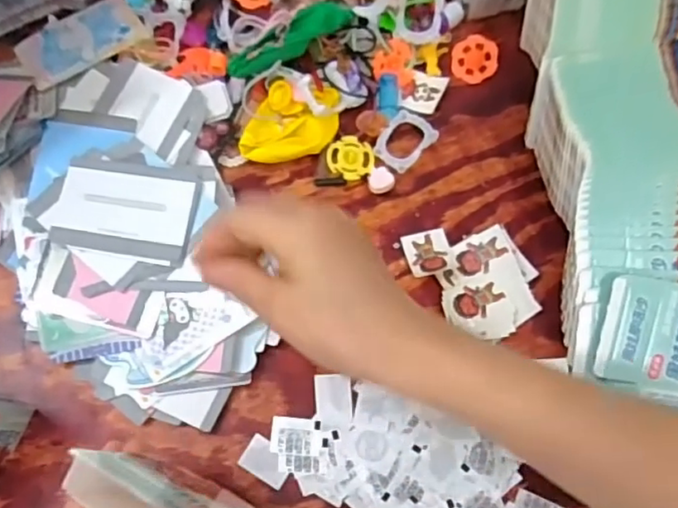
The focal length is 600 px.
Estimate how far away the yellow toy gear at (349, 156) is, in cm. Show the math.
Edge pixels: (324, 158), (375, 158)
Physical size ~ 3.6 cm
Apparent size = 375 - 324 = 51 px
Depth = focal length * physical size / apparent size = 600 * 3.6 / 51 = 42.4 cm
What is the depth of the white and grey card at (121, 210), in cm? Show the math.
Edge pixels: (39, 218), (188, 246)
Physical size ~ 10.1 cm
Apparent size = sqrt((188 - 39)**2 + (246 - 218)**2) = 152 px
Depth = focal length * physical size / apparent size = 600 * 10.1 / 152 = 39.9 cm
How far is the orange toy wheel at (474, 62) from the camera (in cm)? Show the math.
Edge pixels: (474, 34), (474, 84)
Physical size ~ 3.7 cm
Apparent size = 84 - 34 = 50 px
Depth = focal length * physical size / apparent size = 600 * 3.7 / 50 = 44.4 cm
